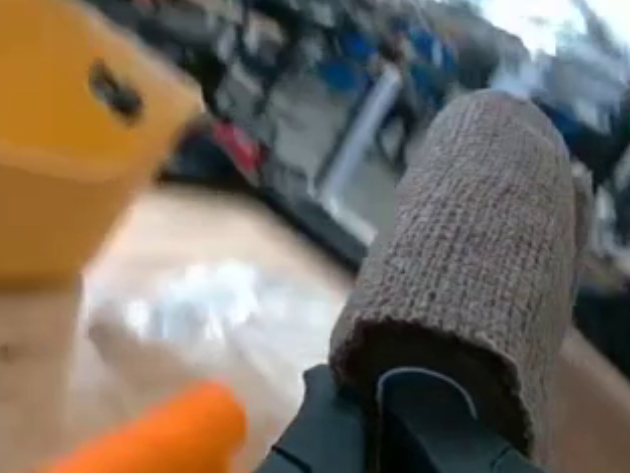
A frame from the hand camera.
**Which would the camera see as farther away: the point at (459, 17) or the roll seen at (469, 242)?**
the point at (459, 17)

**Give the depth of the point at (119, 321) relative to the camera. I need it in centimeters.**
35cm

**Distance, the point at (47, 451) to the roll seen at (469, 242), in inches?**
8in

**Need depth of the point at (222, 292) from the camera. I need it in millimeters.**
449mm

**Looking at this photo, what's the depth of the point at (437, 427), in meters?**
0.08m

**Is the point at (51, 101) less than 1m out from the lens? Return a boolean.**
true

